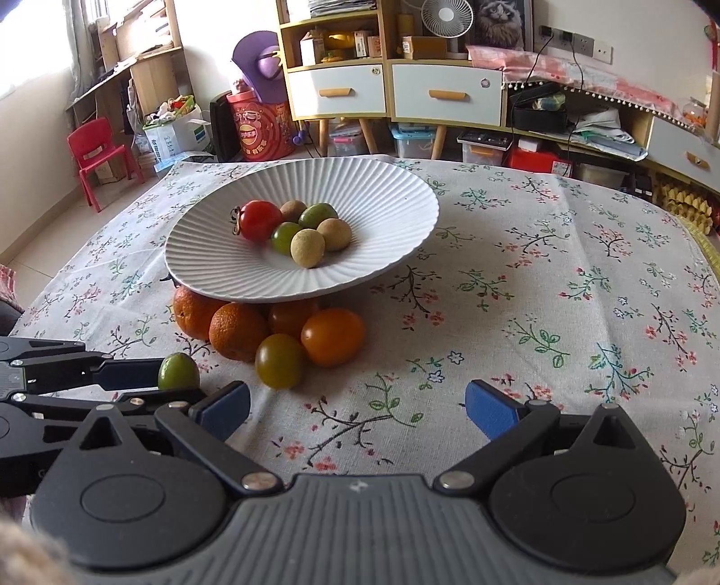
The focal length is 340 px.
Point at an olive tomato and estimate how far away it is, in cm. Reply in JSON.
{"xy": [279, 361], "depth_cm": 17.1}
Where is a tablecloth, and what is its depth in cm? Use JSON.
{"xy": [563, 292], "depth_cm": 20.5}
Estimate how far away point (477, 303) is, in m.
0.21
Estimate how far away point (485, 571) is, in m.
0.03
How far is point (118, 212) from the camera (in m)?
1.30
